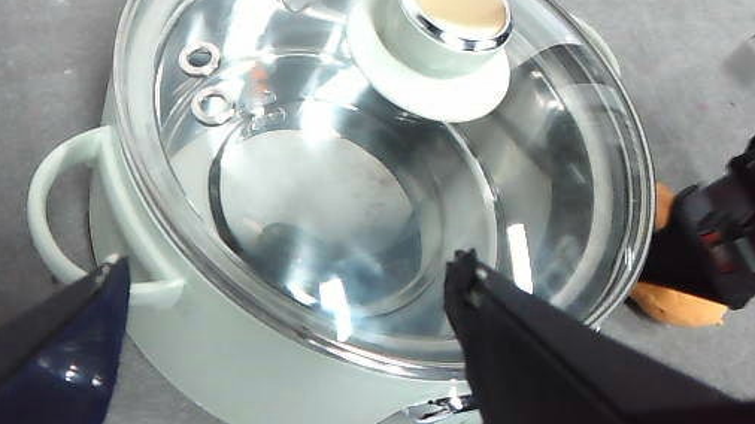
Find how much the pot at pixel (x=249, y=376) is above or below the end effector axis, per the wrist camera. (in centimetres)
10.5 down
How far must I push the gripper forward so the fingertips line up with the lid? (in centimetres) Just the number.
27.6
am i left of the lid
yes
In the direction the fingers point, how far is the pot ahead of the jaws? (in centimetres) Just the number.
9.8
teleop check: sideways distance from claw to the pot? (in centimetres)
1.6 left
